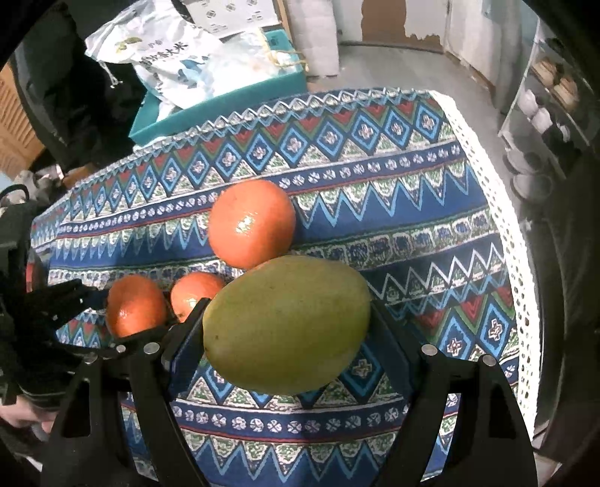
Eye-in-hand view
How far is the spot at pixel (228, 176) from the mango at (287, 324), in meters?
0.189 meters
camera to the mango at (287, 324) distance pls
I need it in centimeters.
7.7 centimeters
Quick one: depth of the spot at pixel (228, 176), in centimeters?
22.7 centimeters
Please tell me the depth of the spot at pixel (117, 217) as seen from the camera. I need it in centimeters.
24.3 centimeters
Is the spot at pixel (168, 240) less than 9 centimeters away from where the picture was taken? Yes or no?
No
